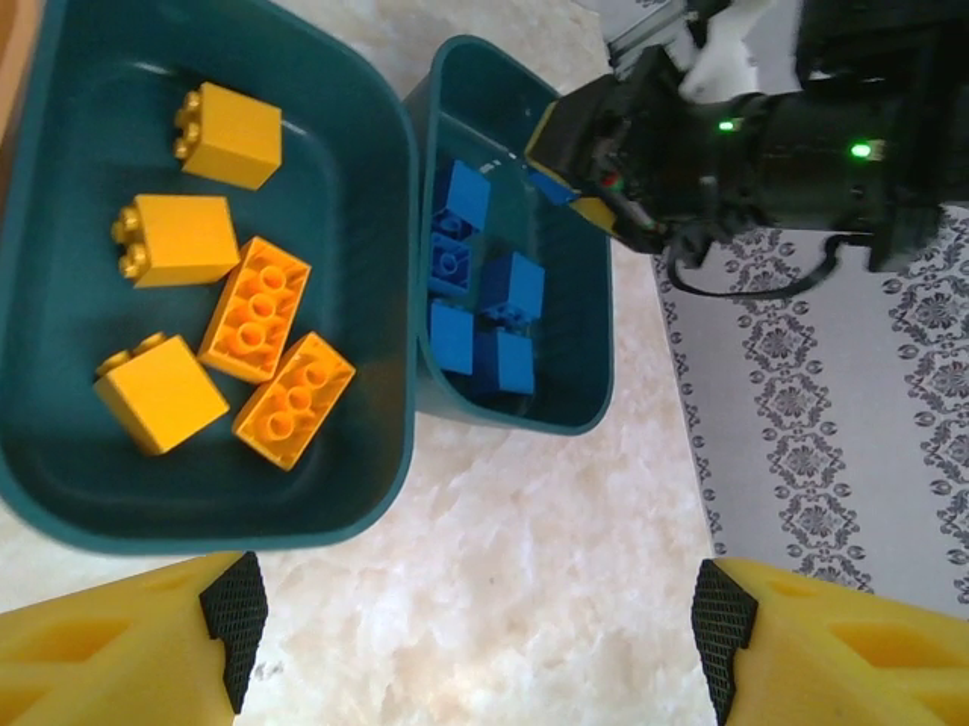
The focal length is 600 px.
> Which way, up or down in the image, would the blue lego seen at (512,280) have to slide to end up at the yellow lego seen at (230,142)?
up
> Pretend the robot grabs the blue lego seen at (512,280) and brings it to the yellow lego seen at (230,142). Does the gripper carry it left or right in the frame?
left
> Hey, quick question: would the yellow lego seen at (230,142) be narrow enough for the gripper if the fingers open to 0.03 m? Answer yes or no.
no
